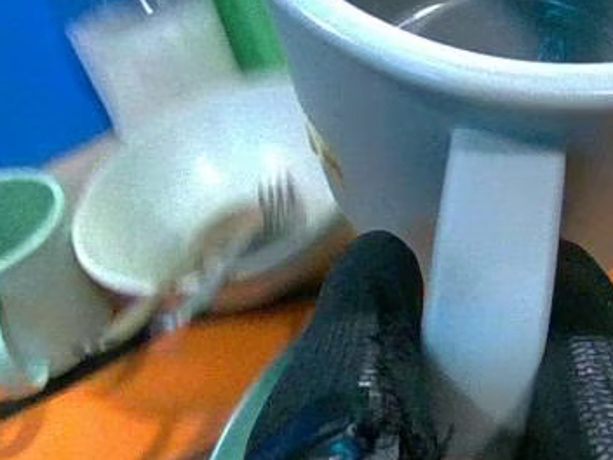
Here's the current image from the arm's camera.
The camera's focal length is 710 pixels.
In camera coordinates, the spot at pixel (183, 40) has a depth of 45 cm.
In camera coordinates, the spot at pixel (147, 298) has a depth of 33 cm.
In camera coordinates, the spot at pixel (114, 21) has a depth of 44 cm.
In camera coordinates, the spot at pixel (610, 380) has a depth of 6 cm.
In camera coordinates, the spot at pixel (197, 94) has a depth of 47 cm.
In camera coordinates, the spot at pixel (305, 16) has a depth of 7 cm.
